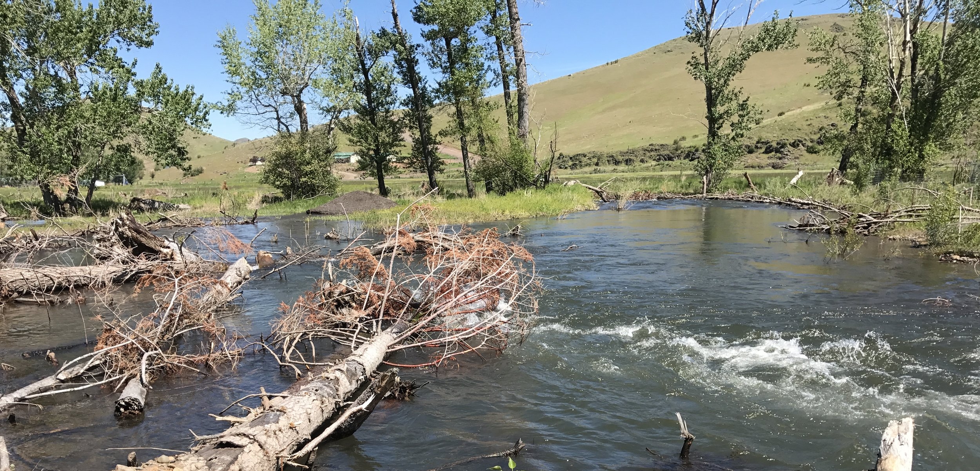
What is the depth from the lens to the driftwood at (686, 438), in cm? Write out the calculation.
Edges: (679, 412), (683, 458)
True span across the view: about 34.8 cm
Span in pixels = sqrt((683 - 679)^2 + (458 - 412)^2) = 46 px
Focal length: about 550 px
Distance from the camera = focal length * true span / span in pixels = 550 * 34.8 / 46 = 416.1 cm
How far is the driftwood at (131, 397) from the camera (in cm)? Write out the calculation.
Edges: (139, 377), (116, 413)
True span across the view: about 40.7 cm
Span in pixels = sqrt((139 - 116)^2 + (413 - 377)^2) = 43 px
Distance from the camera = focal length * true span / span in pixels = 550 * 40.7 / 43 = 520.6 cm
